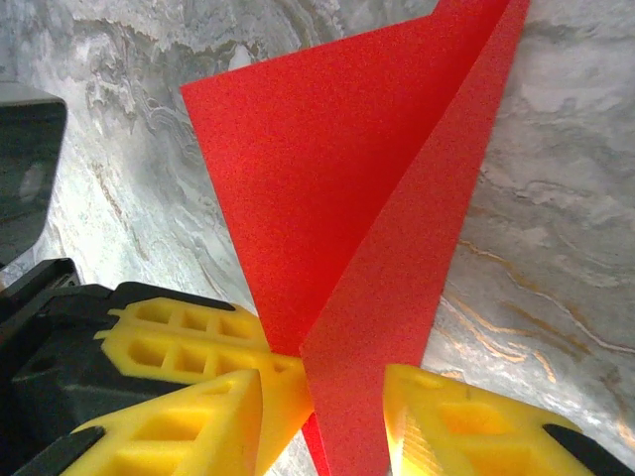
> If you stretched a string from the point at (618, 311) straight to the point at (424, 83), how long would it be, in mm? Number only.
72
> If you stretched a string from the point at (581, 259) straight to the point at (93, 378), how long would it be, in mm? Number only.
119
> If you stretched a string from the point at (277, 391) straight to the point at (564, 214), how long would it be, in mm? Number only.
87
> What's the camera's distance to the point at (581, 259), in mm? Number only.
92
